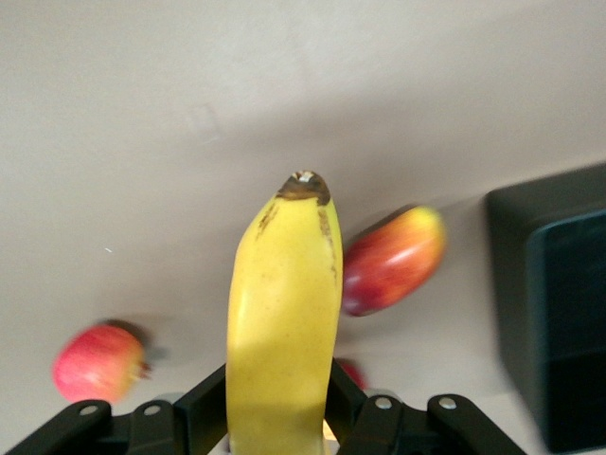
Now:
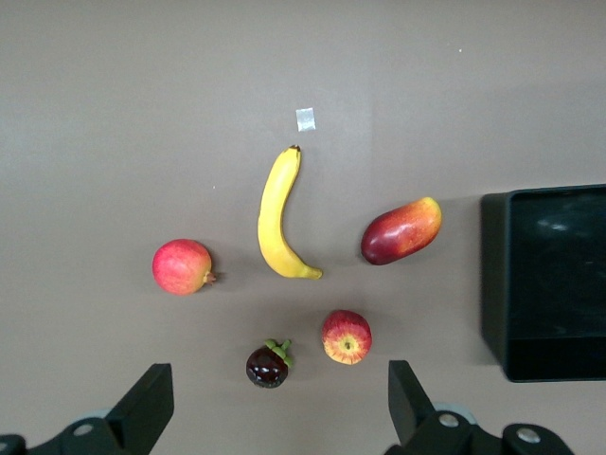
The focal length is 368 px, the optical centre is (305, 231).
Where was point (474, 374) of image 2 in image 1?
[510, 393]
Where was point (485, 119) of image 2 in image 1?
[493, 57]
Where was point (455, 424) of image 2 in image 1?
on the gripper
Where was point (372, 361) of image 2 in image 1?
hidden
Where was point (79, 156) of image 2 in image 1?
out of view
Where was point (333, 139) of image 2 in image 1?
[255, 146]
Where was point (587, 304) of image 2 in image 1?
out of view
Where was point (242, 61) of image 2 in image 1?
[71, 52]
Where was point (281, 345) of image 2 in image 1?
hidden
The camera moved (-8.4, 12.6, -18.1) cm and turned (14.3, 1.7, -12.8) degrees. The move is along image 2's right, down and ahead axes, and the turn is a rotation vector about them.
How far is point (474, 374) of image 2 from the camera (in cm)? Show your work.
Same point in image 1: (510, 393)
Lens distortion: small
Corrected for the turn = (510, 393) rotated by (-14.3, -1.7, 12.8) degrees = (472, 565)
Disparity in y = 565 - 374 = 191 px
Pixels from centre = 565 - 231 = 334 px
Depth = (focal length × move down - pixels from centre × move ahead) / disparity = (368 × 12.6 - 334 × (-18.1)) / 191 = (4636.8 - (-6045.4)) / 191 = 10682.2 / 191 = 55.9 cm
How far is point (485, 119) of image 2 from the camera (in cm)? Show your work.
Same point in image 1: (493, 57)
Lens distortion: small
Corrected for the turn = (493, 57) rotated by (-14.3, -1.7, 12.8) degrees = (489, 200)
Disparity in y = 200 - 119 = 81 px
Pixels from centre = 200 - 231 = -31 px
Depth = (focal length × move down - pixels from centre × move ahead) / disparity = (368 × 12.6 - (-31) × (-18.1)) / 81 = (4636.8 - 561.1) / 81 = 4075.7 / 81 = 50.3 cm
